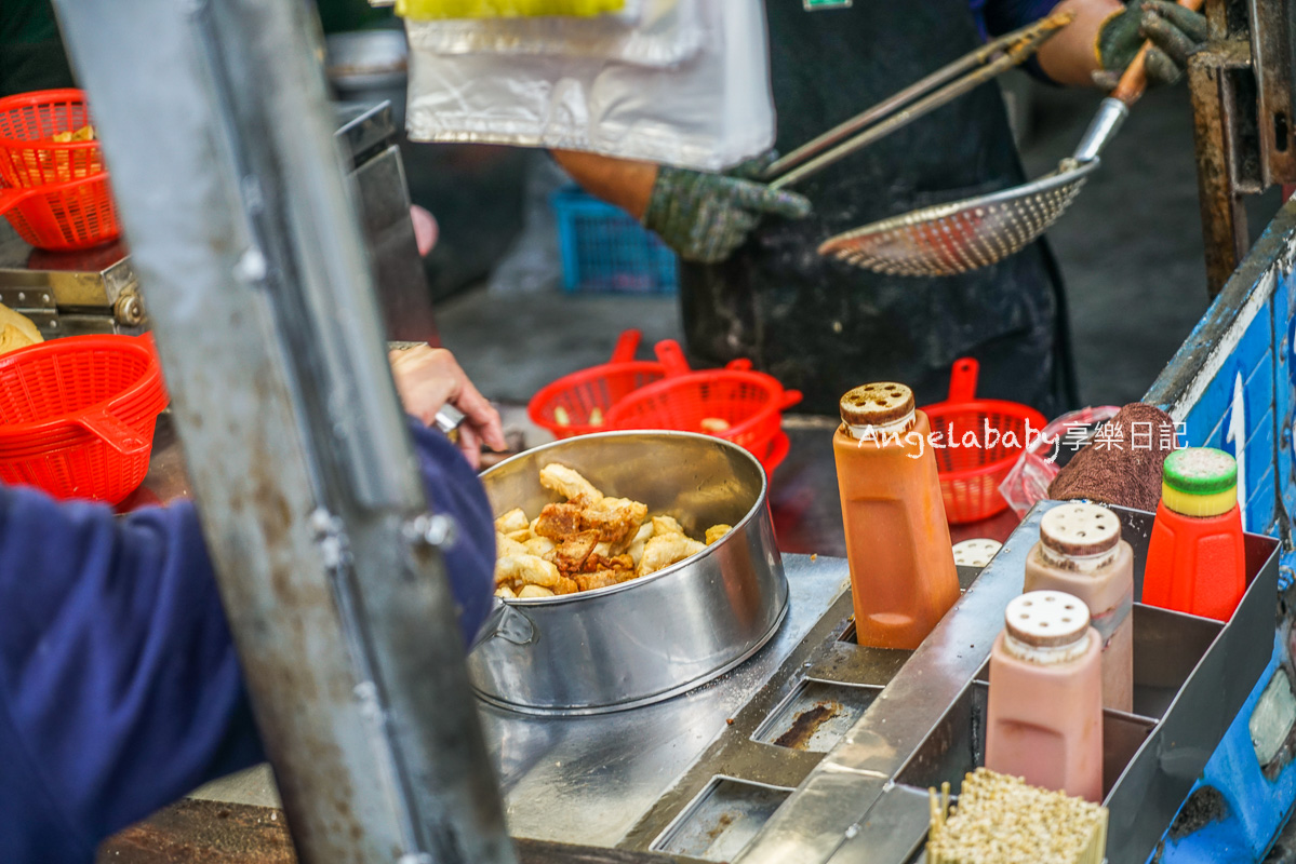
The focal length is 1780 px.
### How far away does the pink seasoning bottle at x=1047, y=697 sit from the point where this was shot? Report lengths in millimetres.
~1068 mm.

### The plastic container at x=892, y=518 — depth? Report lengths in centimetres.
~128 cm.

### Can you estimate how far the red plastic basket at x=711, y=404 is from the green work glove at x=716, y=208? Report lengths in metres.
~0.31 m.

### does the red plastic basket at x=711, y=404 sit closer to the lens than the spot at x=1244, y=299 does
Nope.

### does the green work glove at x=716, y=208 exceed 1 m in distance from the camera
Yep.

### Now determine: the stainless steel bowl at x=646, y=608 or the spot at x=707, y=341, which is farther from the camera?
The spot at x=707, y=341.

